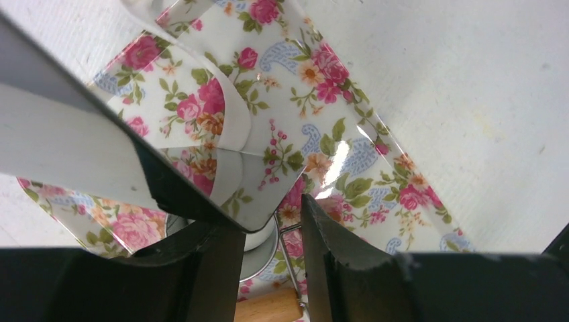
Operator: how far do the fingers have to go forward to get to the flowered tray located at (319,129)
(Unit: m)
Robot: 0.062 m forward.
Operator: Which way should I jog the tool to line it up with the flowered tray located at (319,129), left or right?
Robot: Right, judging by the image.
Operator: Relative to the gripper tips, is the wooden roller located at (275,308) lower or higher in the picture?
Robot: The wooden roller located at (275,308) is lower in the picture.
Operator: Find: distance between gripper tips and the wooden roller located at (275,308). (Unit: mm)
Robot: That's about 102 mm.
